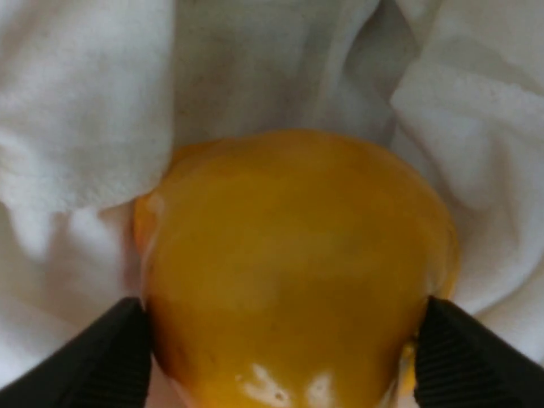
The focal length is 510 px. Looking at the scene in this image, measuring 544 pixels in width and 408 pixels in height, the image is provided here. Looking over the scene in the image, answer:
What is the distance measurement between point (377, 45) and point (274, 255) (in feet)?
0.263

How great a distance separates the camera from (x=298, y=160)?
0.106 m

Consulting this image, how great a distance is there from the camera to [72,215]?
0.125 m

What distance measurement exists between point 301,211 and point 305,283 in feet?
0.045

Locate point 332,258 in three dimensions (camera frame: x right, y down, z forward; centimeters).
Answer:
(1.1, 1.0, 9.5)

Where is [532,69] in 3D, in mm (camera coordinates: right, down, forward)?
(59, -30, 116)

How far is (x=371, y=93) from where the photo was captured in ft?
0.483

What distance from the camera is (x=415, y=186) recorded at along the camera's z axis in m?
0.113

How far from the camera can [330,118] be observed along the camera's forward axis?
0.149 m

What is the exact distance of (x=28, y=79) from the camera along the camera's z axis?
0.341 ft

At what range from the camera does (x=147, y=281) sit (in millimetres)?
108

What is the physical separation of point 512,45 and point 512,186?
3.3cm

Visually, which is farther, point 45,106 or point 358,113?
point 358,113

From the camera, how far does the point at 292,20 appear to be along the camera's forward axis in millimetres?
151

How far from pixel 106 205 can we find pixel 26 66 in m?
0.036

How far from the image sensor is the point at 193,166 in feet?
0.385

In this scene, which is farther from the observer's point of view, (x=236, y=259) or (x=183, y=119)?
(x=183, y=119)

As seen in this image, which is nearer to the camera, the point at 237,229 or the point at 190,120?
the point at 237,229

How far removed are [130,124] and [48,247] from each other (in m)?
0.038

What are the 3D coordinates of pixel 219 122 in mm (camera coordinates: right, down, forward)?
(-16, -24, 150)

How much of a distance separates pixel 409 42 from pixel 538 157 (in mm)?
48
